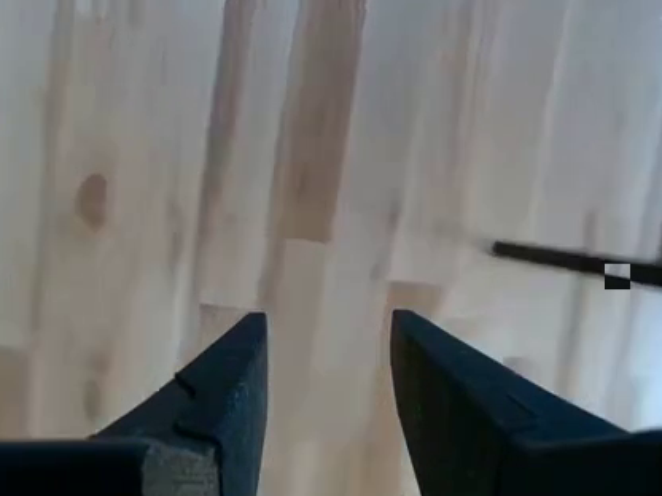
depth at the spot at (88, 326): 315 mm
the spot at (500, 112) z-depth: 357 mm
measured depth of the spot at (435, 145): 350 mm
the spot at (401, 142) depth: 345 mm
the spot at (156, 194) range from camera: 315 mm
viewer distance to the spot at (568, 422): 65 mm
